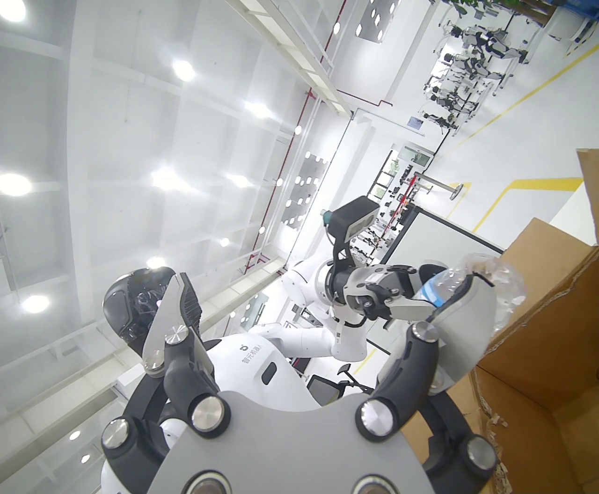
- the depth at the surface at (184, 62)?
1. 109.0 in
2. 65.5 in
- 1. 109.0 in
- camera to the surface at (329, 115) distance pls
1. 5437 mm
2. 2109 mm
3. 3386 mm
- 1. 5437 mm
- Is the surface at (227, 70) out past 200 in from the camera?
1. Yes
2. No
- 2. No
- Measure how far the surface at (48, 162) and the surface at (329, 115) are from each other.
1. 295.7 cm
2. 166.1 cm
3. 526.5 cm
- 3. 526.5 cm
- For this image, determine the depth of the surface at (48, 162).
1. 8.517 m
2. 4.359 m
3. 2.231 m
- 3. 2.231 m
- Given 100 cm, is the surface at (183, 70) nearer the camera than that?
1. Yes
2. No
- 2. No
